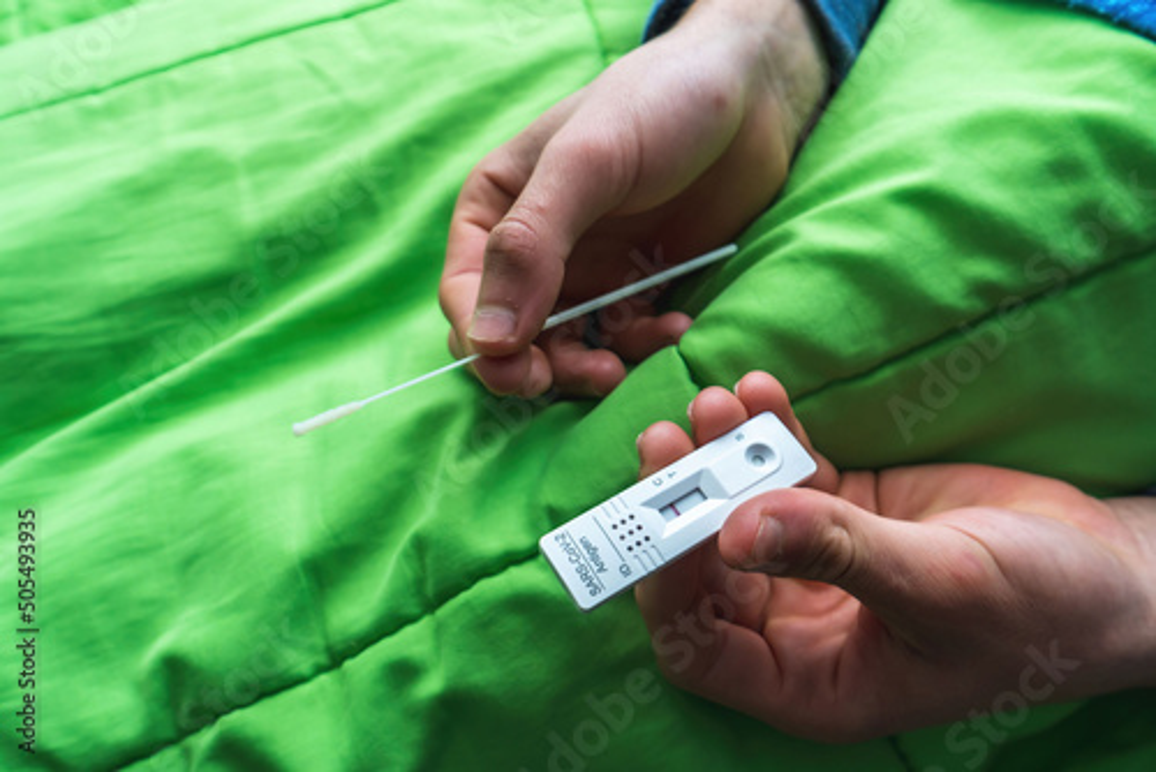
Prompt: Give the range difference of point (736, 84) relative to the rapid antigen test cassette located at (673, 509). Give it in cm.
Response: 7.4 centimeters.

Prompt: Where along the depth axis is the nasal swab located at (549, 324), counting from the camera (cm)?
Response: 32.3 centimeters.

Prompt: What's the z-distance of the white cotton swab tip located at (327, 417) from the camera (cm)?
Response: 30.4 centimeters.

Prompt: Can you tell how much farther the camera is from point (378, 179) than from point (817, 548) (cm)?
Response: 13.3 centimeters.

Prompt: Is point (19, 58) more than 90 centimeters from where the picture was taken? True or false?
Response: False.

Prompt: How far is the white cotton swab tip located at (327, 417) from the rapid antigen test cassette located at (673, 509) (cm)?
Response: 9.9 centimeters.

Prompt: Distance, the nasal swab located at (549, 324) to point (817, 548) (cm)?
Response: 11.8 centimeters.

